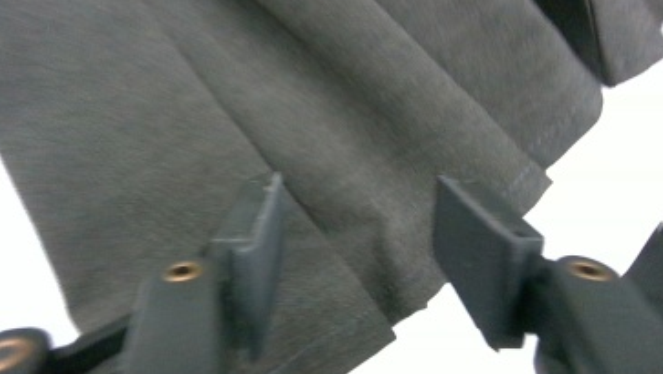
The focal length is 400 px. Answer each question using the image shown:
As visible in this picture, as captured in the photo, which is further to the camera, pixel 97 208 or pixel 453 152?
pixel 453 152

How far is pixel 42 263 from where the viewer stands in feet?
0.386

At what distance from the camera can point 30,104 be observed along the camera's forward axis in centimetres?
11.1

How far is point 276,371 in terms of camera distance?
0.327 feet

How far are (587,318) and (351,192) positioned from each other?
0.077m

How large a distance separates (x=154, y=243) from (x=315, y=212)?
1.84 inches

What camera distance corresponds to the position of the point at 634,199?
21.1cm

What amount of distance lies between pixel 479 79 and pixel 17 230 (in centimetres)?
17.8

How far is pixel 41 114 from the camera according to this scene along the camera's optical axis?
11.1 cm

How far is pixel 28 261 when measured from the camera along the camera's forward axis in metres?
0.123

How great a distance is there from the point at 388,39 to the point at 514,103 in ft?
0.222

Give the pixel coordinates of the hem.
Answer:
(528, 190)

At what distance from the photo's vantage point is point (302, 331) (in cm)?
10.2

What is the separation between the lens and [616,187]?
20.9 centimetres

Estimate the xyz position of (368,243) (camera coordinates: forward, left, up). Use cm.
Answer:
(12.3, -1.1, -1.7)

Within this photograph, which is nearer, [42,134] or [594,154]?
[42,134]

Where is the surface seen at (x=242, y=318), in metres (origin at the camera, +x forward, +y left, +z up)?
(0.070, 0.016, -0.023)

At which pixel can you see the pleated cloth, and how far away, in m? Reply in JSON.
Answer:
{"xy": [351, 230], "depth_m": 0.123}
